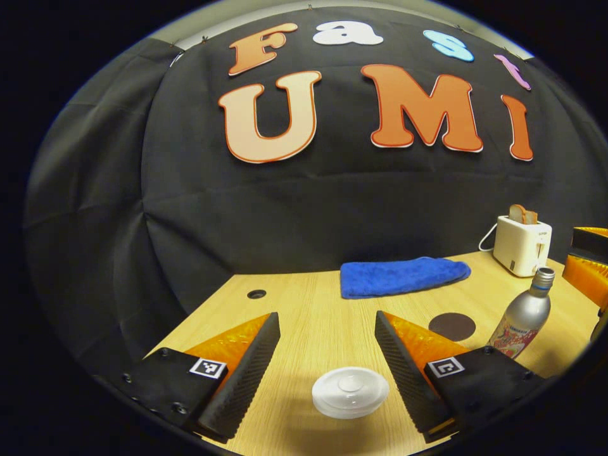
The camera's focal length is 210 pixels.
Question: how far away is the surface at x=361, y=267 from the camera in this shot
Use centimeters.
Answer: From where the picture was taken, the surface at x=361, y=267 is about 59.6 centimeters away.

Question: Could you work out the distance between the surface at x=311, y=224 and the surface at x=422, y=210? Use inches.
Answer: Taking depth into account, the surface at x=311, y=224 and the surface at x=422, y=210 are 13.1 inches apart.

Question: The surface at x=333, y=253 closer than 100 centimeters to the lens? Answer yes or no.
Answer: Yes.

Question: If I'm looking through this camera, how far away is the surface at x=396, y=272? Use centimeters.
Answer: The estimated depth of the surface at x=396, y=272 from the camera is 53.0 centimeters.

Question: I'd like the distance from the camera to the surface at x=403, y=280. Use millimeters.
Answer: The z-distance from the camera to the surface at x=403, y=280 is 474 millimeters.

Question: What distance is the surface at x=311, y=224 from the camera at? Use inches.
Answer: Along the camera's viewing axis, the surface at x=311, y=224 is 24.2 inches out.

